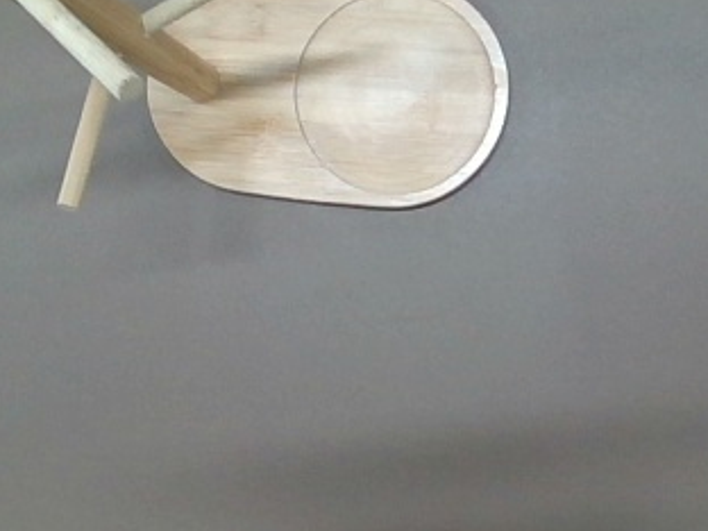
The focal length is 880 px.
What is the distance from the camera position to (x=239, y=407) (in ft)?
1.82

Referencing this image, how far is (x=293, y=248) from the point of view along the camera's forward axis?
54.9cm

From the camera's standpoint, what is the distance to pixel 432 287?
53.7cm

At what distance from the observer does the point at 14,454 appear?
57.6 cm

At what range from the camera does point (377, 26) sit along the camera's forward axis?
0.53 meters

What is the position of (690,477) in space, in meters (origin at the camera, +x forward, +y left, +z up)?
(0.516, -0.206, -0.129)

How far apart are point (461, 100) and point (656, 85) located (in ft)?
0.38

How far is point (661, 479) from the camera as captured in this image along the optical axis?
51.8 cm

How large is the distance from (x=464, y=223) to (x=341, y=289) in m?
0.09

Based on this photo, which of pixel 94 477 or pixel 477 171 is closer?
pixel 477 171

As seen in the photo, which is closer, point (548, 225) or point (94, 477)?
point (548, 225)

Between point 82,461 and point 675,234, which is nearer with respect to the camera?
point 675,234

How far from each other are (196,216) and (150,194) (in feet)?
0.10

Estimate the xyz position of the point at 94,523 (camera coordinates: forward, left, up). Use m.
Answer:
(0.569, 0.167, -0.167)

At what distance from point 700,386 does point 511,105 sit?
0.20 metres

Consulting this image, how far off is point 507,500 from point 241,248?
22.7 cm

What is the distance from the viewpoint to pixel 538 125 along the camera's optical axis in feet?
1.73

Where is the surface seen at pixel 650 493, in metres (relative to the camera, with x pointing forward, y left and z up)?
(0.519, -0.182, -0.140)

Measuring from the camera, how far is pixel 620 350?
0.52 metres

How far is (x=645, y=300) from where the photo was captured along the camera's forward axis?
519 mm

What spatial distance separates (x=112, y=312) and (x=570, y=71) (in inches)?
12.55
